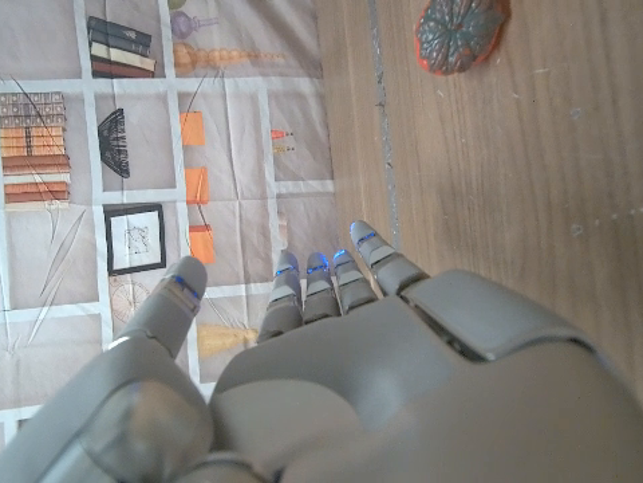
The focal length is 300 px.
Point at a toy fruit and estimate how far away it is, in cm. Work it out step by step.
Position in the image: (461, 31)
Edge pixels: (415, 38), (498, 38)
Size in the image = 498 − 415 = 83 px
Physical size ≈ 4.1 cm
Depth = focal length × physical size / size in the image = 300 × 4.1 / 83 = 14.8 cm
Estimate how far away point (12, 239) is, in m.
0.494
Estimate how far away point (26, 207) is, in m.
0.498
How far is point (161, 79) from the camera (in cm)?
52.8
